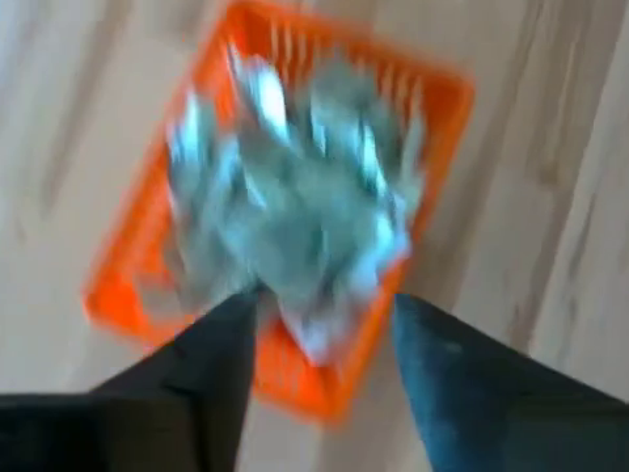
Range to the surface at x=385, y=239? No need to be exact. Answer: 7 inches
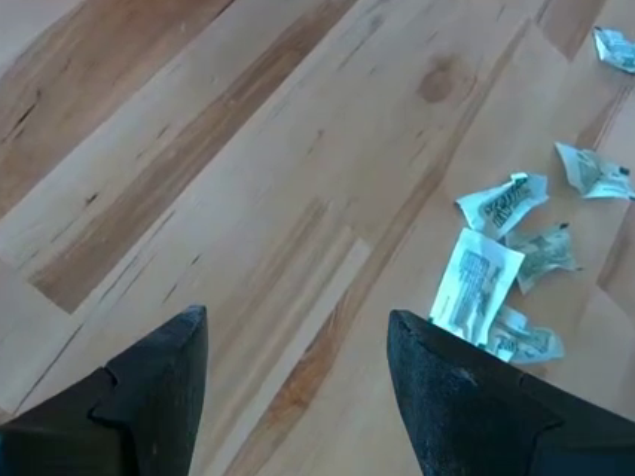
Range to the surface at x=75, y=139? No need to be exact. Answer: 7 inches
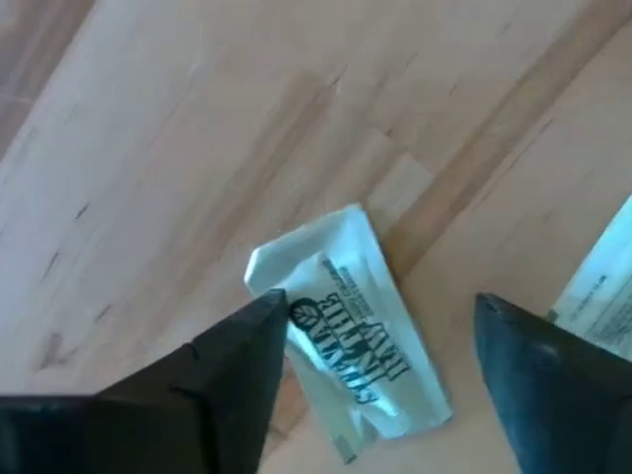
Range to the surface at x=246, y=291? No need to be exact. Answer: 4 inches
